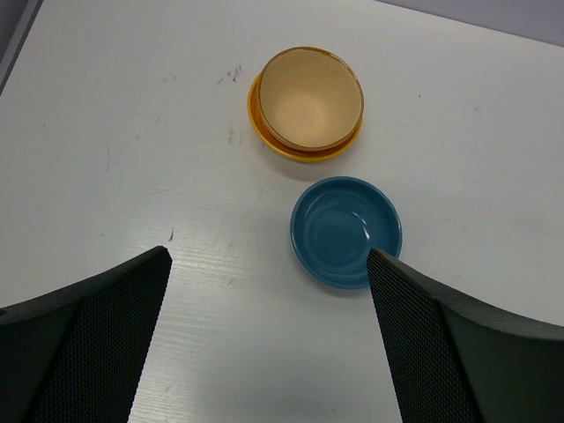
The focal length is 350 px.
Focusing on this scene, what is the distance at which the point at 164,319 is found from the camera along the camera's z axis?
342 mm

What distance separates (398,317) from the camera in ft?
0.362

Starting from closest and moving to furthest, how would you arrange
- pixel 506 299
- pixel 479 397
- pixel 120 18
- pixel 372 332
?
pixel 479 397 < pixel 372 332 < pixel 506 299 < pixel 120 18

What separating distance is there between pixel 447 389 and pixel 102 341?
0.294 ft

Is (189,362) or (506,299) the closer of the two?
(189,362)

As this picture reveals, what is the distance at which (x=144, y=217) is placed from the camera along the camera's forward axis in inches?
14.36

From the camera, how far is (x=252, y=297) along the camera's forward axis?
358 mm

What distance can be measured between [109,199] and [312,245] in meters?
0.221

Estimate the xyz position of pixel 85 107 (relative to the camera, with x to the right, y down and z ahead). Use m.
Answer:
(-0.221, -0.121, 0.388)

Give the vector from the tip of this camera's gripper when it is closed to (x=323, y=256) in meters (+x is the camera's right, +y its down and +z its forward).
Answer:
(0.052, 0.028, 0.221)

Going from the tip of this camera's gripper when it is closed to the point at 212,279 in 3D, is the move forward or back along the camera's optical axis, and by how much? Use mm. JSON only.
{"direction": "forward", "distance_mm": 208}

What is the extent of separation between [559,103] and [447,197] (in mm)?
240

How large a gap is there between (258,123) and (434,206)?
232 millimetres

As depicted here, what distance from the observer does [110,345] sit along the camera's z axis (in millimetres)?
100

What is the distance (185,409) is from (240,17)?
0.460 m

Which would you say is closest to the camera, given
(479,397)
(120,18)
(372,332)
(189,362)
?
(479,397)

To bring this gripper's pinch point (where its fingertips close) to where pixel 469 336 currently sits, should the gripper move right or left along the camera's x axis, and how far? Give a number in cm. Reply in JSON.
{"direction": "right", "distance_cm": 4.4}

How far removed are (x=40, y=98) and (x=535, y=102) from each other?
63.1 centimetres

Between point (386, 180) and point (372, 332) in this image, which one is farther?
point (386, 180)

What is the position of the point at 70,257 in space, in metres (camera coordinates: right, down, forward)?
(-0.212, 0.044, 0.345)

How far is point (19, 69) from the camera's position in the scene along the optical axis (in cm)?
39.0

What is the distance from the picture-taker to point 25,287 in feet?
1.091

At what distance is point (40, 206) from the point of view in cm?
35.4

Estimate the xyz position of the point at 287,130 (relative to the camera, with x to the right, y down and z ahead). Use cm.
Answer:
(0.8, -9.4, 39.2)

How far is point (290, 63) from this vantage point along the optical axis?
0.358 metres

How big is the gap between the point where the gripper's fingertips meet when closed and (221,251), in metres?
0.226
